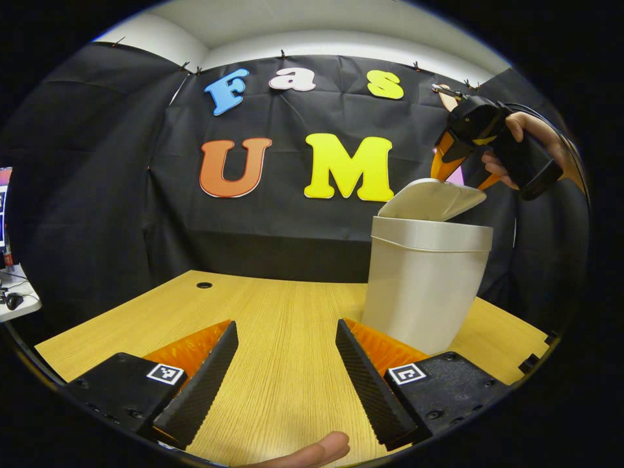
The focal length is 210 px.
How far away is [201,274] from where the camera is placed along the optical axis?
0.653 metres

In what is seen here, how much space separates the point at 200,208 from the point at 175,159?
0.292m

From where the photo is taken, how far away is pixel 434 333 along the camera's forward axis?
25.3 centimetres

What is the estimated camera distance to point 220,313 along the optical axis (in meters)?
0.411

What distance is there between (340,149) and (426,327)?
0.707 m

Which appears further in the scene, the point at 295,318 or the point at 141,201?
the point at 141,201

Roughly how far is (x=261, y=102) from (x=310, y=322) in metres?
0.938

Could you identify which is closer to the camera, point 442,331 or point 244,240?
point 442,331

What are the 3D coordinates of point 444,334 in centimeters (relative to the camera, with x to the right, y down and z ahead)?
(22.8, 18.6, 25.6)

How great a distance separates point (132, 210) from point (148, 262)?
261 millimetres

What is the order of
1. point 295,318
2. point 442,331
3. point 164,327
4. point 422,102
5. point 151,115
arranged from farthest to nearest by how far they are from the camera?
1. point 422,102
2. point 151,115
3. point 295,318
4. point 164,327
5. point 442,331

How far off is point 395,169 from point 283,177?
1.434 feet

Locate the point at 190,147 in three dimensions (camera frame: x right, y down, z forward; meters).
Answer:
(-0.498, -0.421, 0.688)

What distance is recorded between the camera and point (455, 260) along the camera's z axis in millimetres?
232

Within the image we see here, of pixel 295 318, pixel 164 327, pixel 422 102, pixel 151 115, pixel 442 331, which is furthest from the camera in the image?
pixel 422 102

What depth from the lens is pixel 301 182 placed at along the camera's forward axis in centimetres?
71.9

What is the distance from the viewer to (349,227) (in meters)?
0.713

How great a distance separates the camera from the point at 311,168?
0.721 meters

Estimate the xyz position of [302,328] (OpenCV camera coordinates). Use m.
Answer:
(-0.016, 0.226, 0.396)

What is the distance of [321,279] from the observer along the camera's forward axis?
70.8cm

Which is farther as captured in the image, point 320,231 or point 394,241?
point 320,231

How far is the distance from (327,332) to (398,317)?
17.9 cm

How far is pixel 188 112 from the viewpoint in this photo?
2.225ft
